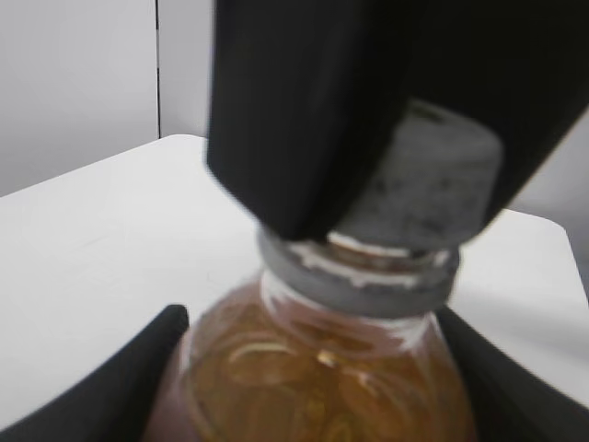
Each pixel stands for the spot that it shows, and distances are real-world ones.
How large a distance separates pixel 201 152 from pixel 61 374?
417mm

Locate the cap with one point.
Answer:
[433,184]

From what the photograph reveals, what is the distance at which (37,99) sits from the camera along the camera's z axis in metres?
0.579

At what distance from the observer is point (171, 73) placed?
28.03 inches

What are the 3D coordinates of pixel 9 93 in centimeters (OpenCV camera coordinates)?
(-34.0, -13.4, 54.6)

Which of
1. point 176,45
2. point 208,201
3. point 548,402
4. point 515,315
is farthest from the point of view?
point 176,45

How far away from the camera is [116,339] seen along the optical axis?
30.4cm

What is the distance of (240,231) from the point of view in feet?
1.496

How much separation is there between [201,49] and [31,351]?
50.7cm

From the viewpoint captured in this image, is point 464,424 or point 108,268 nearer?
point 464,424

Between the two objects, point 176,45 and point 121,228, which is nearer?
point 121,228

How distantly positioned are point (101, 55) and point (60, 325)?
45.1 centimetres

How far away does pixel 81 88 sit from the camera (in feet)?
2.057

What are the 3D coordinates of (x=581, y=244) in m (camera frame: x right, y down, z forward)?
(0.354, 0.048, 0.565)

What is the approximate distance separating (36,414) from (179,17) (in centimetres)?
68.5

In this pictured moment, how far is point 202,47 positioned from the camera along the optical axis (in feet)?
2.208

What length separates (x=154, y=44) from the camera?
0.707 m

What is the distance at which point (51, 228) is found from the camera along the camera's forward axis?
0.421 metres
